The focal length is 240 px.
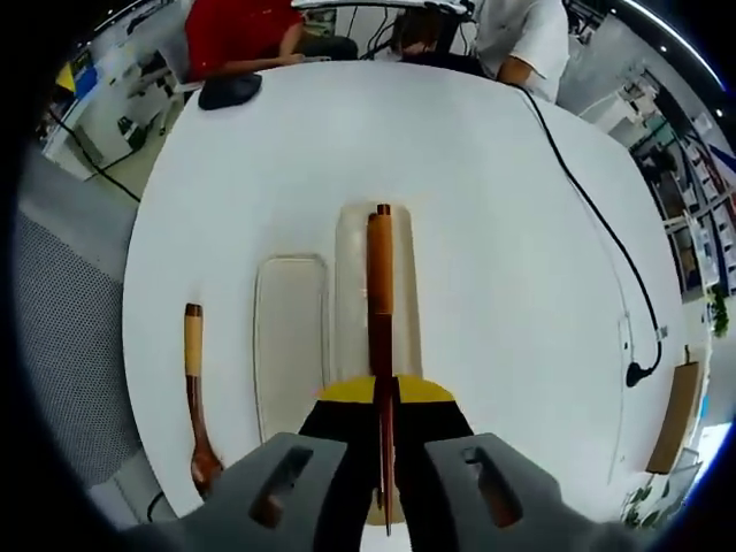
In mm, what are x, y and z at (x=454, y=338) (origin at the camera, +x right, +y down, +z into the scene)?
(57, 51, 172)

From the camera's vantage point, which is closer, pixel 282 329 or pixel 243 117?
pixel 282 329

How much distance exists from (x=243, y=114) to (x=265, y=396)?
0.298 m

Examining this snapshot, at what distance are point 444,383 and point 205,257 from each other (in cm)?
21.4

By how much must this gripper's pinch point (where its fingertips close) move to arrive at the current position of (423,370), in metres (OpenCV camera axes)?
(0.021, 0.016, 0.034)

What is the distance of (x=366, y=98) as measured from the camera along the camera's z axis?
239 mm

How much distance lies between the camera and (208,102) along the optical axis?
7.96 inches

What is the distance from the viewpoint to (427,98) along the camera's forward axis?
0.254 meters

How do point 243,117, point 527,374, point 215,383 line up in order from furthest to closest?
point 243,117
point 527,374
point 215,383

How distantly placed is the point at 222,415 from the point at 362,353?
0.405 ft

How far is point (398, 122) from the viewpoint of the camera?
231mm

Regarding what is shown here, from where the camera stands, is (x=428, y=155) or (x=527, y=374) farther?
(x=428, y=155)

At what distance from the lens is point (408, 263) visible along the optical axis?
0.584 feet

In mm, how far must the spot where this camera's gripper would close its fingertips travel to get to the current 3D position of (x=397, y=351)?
30

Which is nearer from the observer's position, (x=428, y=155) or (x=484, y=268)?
(x=484, y=268)

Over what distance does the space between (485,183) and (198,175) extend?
11.70 inches

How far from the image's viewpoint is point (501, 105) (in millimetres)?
280

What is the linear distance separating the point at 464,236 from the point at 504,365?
0.115m

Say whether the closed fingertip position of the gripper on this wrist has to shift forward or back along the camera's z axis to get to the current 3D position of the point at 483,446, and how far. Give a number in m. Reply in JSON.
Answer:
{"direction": "back", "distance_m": 0.074}

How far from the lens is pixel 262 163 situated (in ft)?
0.642

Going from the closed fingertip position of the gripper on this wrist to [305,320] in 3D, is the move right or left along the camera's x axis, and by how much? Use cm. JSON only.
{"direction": "left", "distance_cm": 6.2}

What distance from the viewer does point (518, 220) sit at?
0.213 meters

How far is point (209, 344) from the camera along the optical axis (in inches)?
5.76

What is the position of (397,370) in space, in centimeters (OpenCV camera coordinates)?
(1.2, 6.8, 15.4)

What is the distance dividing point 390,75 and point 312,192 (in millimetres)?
235

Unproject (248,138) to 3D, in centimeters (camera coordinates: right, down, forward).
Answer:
(-13.8, -14.0, 20.4)

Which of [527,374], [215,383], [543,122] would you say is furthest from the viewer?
[543,122]
